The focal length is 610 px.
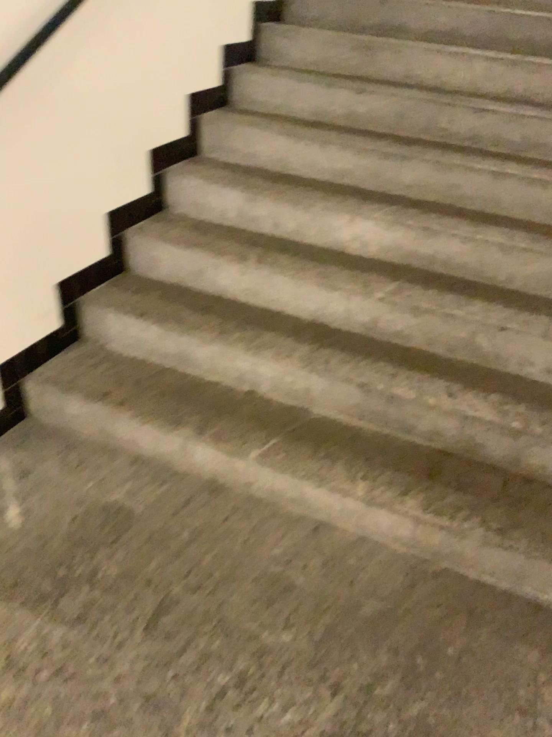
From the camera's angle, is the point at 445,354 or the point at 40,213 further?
the point at 445,354

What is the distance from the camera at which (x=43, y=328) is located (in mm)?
2025

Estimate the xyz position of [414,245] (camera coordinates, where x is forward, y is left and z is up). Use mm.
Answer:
(2193, -504, 419)

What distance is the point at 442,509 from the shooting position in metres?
1.67

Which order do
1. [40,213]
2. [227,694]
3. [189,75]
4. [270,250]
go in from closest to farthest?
[227,694]
[40,213]
[270,250]
[189,75]

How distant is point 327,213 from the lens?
2.31 m

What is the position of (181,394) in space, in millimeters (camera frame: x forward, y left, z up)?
(2023, 313, -113)

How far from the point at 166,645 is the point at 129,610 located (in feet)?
0.45

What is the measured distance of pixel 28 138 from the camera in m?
1.75

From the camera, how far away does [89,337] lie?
7.20 feet

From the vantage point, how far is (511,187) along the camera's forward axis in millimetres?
2295

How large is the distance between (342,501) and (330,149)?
148 cm

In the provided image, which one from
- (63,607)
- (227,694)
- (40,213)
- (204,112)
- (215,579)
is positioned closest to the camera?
(227,694)

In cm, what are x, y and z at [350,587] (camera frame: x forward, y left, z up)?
(162, -20, -60)

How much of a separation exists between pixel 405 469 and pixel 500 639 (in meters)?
0.50

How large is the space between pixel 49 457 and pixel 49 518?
257 millimetres

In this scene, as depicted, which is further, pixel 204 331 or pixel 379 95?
pixel 379 95

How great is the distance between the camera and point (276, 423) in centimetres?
193

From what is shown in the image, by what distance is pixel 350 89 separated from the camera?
2773 millimetres

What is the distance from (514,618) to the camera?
1.58m

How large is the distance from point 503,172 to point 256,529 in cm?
165

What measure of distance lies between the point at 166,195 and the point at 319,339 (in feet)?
3.10

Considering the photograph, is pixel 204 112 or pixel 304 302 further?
pixel 204 112
